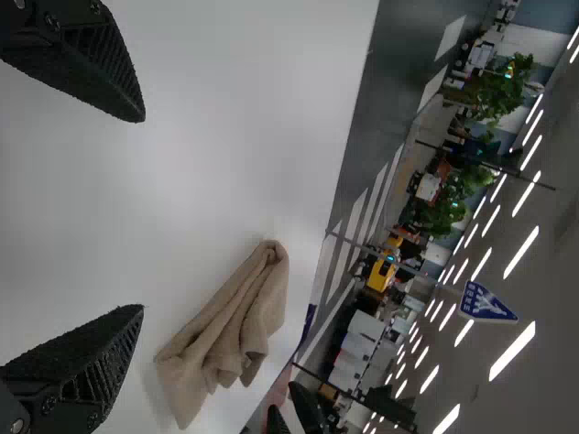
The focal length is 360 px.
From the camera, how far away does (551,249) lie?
510.8 centimetres

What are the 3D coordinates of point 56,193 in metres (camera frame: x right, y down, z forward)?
(-0.138, -0.014, 0.210)

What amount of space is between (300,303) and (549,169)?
729.6cm

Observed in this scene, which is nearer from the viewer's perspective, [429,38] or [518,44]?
[429,38]

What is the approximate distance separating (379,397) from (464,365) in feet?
6.369

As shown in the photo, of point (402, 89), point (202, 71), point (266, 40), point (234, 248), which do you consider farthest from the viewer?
point (402, 89)

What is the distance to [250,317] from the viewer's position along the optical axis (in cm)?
45.7

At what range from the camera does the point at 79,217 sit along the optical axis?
23.1 centimetres

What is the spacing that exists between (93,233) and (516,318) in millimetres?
3771

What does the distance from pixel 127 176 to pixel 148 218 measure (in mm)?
48

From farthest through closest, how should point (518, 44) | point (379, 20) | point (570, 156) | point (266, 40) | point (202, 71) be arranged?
point (518, 44)
point (570, 156)
point (379, 20)
point (266, 40)
point (202, 71)

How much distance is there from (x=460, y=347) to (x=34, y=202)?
769.0cm

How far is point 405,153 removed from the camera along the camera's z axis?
663.0cm

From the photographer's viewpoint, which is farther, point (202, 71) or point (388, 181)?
point (388, 181)

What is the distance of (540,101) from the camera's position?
852.3 cm

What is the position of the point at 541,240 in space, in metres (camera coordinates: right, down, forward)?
(3.881, 0.360, 5.502)

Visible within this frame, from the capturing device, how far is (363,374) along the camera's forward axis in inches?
348.89

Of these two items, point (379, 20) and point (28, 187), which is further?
point (379, 20)

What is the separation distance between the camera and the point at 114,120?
22.3 cm

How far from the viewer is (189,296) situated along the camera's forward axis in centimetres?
39.6

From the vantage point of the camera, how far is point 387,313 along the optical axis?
374.63 inches

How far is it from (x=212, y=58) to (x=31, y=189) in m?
0.157

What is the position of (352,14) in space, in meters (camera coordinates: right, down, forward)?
(0.080, -0.259, 0.453)
